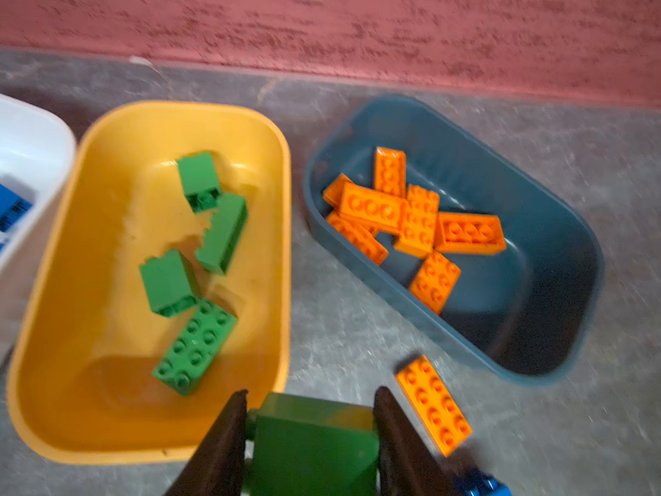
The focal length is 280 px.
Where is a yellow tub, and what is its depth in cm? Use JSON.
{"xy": [93, 410], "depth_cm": 19.7}
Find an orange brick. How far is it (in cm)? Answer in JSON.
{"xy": [437, 410], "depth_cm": 23.1}
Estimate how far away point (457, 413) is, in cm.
23.2
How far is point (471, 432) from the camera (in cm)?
23.7
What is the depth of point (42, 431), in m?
0.158
